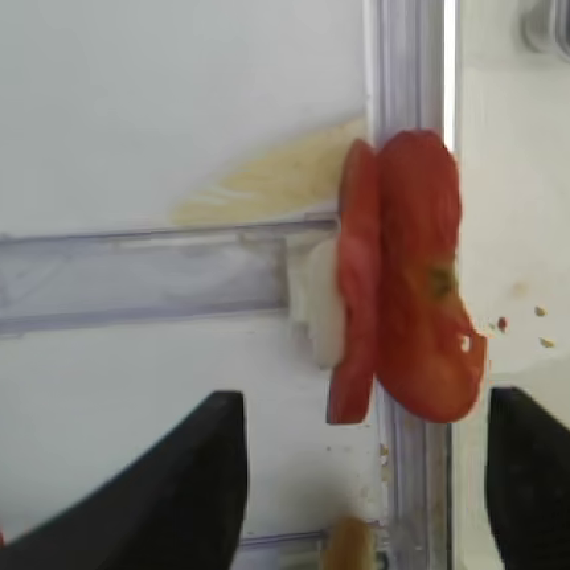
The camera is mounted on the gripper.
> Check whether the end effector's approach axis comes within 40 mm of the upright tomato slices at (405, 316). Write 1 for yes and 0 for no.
1
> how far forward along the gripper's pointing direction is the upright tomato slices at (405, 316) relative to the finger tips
8.0 cm from the fingertips.
